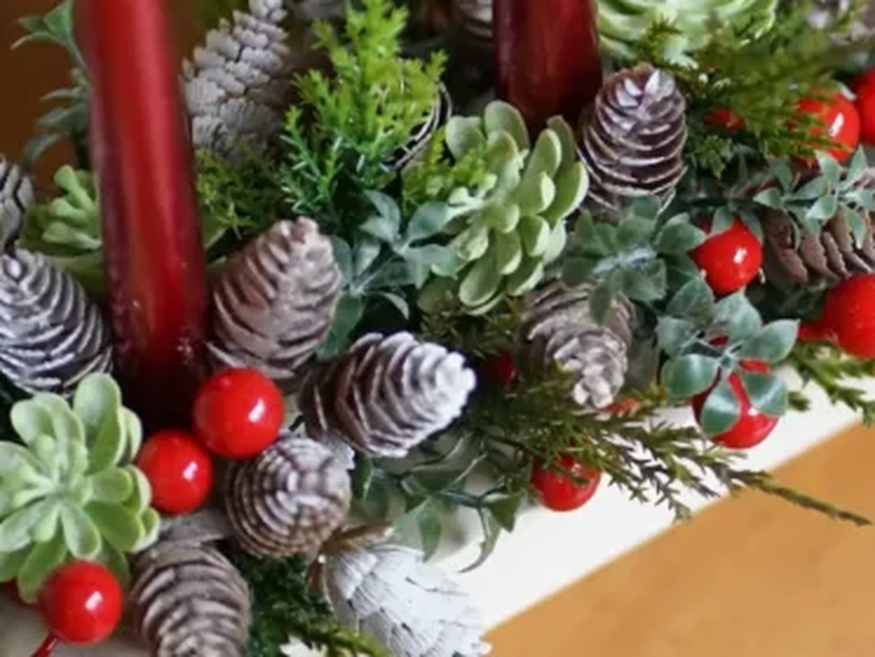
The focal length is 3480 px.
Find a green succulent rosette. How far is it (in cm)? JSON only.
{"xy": [62, 489], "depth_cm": 73.2}
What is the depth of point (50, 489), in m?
0.732
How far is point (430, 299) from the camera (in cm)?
76.6
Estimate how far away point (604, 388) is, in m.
0.744
